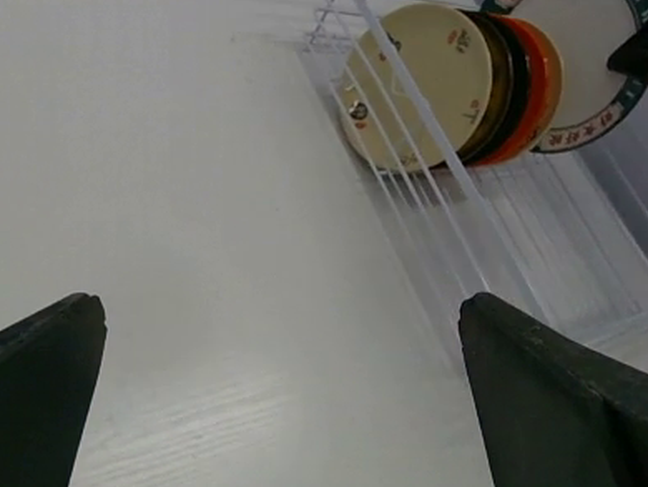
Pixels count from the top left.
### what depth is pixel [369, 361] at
Approximately 49.9 cm

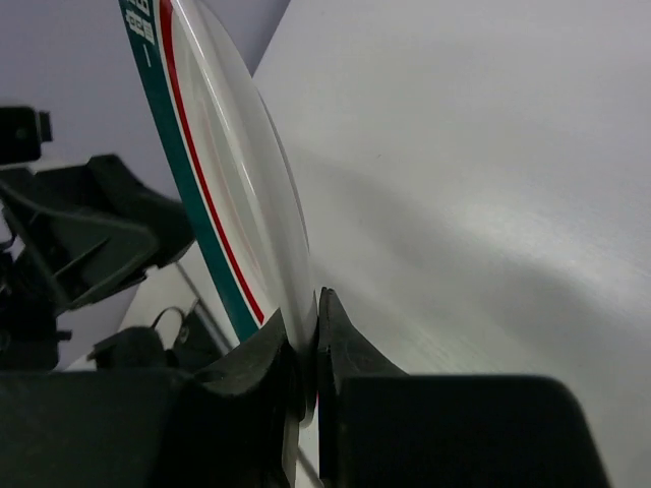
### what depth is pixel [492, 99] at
Approximately 36.5 cm

